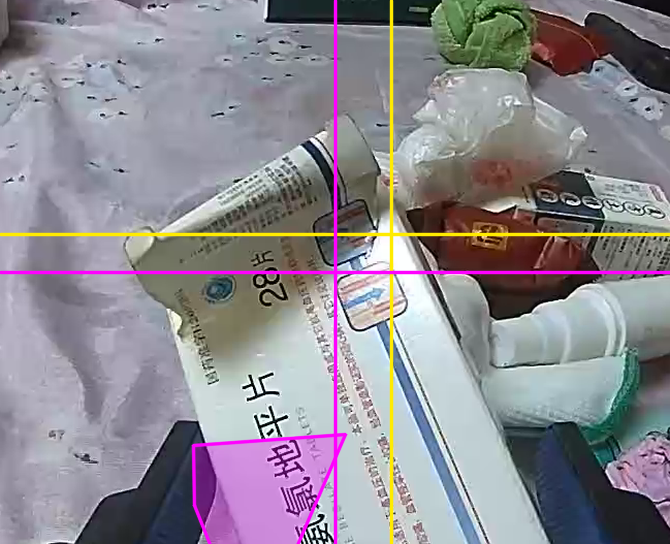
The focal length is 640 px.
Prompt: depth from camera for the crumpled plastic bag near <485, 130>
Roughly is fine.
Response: approx. 22 cm

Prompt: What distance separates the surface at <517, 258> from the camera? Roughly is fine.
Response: approx. 21 cm

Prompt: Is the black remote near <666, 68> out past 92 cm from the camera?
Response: no

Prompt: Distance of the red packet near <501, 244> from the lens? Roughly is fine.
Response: approx. 21 cm

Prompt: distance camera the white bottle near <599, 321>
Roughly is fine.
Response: approx. 19 cm

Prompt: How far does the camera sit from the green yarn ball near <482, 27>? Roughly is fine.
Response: approx. 40 cm

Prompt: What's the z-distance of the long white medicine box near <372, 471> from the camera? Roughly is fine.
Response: approx. 10 cm

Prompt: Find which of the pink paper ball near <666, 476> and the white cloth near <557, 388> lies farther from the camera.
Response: the white cloth

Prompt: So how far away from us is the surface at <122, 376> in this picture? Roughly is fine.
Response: approx. 19 cm

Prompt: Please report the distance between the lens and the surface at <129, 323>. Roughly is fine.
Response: approx. 21 cm

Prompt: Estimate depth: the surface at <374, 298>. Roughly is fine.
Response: approx. 12 cm

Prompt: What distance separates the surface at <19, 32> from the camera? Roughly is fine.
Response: approx. 42 cm

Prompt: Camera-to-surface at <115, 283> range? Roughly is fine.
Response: approx. 23 cm

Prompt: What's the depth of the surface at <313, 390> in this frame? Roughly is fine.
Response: approx. 11 cm

